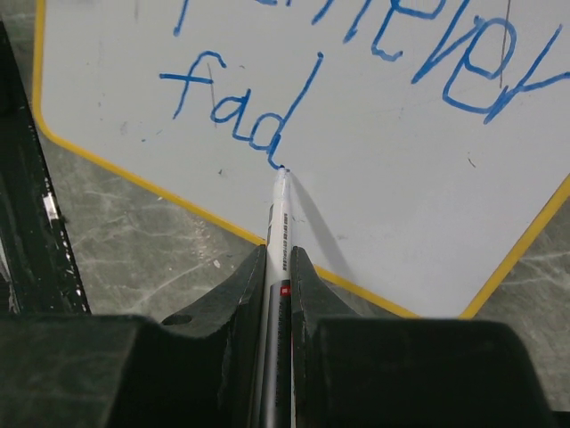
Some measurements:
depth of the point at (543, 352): 30.8 centimeters
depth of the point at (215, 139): 19.4 centimeters
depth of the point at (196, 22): 17.7 centimeters
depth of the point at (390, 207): 17.6 centimeters
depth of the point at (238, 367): 7.4 centimeters
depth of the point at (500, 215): 16.2 centimeters
